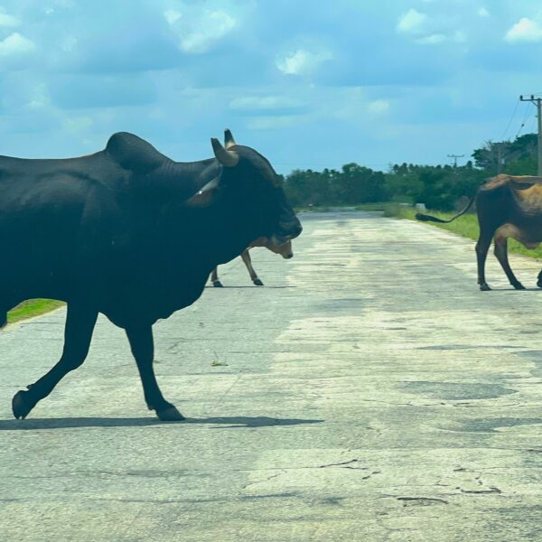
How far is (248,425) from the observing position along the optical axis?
959 centimetres

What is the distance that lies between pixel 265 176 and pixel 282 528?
3.89m

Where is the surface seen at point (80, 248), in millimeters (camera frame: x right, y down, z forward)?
(-1317, -153, 9828)

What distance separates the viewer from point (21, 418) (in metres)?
9.99

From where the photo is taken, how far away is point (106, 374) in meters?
12.7

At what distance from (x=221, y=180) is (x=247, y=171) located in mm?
198

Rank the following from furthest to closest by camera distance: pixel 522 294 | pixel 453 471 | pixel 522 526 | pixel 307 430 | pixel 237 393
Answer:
pixel 522 294, pixel 237 393, pixel 307 430, pixel 453 471, pixel 522 526

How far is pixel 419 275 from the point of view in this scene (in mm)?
26719

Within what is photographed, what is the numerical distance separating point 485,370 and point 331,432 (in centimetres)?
344

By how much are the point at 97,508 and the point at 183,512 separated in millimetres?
456

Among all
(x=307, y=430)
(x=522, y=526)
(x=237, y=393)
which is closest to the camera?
(x=522, y=526)

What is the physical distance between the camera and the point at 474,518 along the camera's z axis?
6645mm

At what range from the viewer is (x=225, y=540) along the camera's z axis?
6324 millimetres

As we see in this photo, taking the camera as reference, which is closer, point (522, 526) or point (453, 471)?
point (522, 526)

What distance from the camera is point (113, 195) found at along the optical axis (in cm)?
1004

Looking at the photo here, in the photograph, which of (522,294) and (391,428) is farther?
(522,294)

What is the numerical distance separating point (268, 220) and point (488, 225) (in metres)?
14.3

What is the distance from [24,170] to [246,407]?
92.8 inches

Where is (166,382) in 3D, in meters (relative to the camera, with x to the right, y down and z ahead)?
(-0.89, 0.95, 12.04)

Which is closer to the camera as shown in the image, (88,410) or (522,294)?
(88,410)

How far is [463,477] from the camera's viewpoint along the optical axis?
761cm

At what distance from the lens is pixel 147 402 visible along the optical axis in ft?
33.0

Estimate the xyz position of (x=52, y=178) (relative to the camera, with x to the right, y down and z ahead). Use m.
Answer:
(-1.55, -0.66, 10.08)
